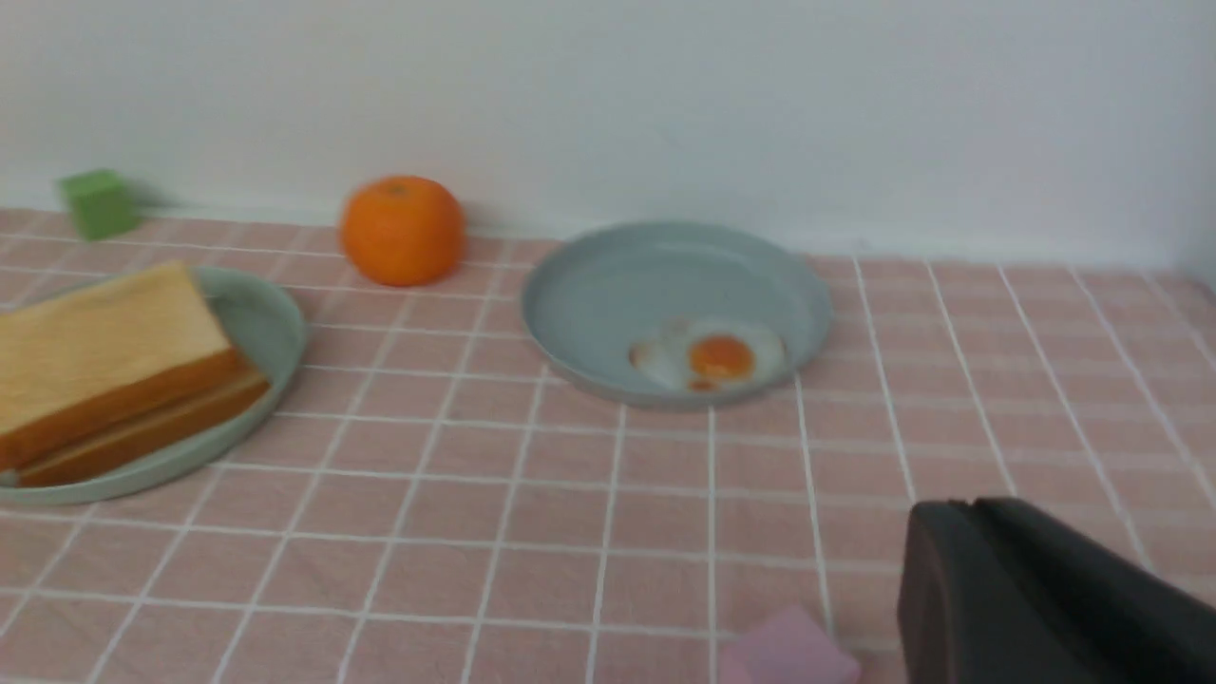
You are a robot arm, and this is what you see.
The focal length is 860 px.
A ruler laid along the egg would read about 89 millimetres.
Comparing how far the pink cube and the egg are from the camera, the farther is the egg.
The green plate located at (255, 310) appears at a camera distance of 528 millimetres.
